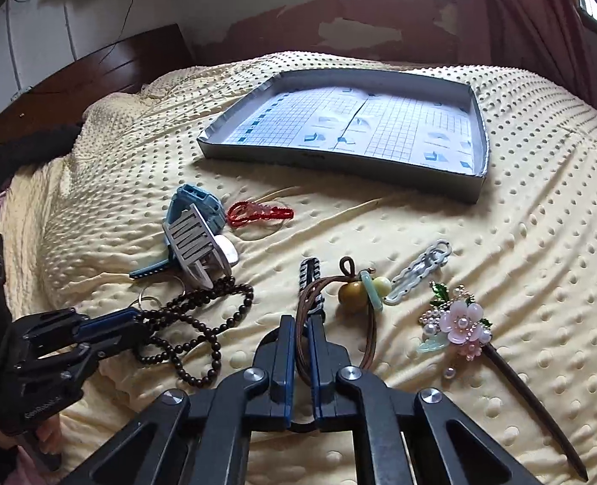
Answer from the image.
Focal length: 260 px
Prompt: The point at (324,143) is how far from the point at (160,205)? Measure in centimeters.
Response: 20.2

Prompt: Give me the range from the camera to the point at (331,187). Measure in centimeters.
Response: 24.0

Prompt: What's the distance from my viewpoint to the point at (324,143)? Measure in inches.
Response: 11.6

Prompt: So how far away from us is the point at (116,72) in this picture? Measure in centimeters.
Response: 87.3

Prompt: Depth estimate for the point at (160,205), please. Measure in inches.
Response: 10.3

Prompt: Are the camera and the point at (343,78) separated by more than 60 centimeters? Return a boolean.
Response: false

